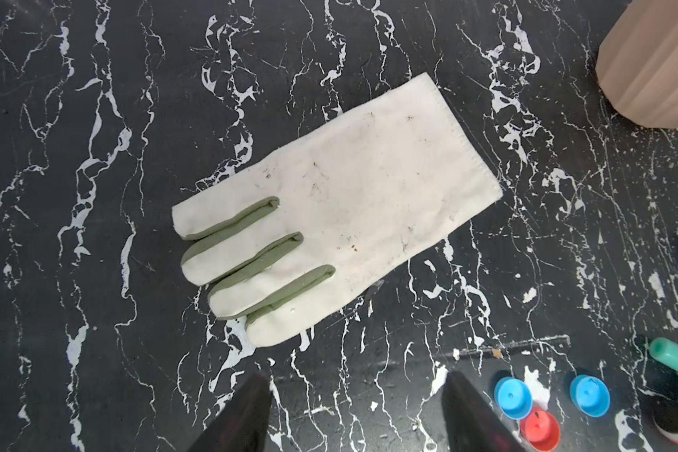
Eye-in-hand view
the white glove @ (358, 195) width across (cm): 13.2
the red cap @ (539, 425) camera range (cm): 22.8
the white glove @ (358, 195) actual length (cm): 23.1
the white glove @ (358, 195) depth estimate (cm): 25.2
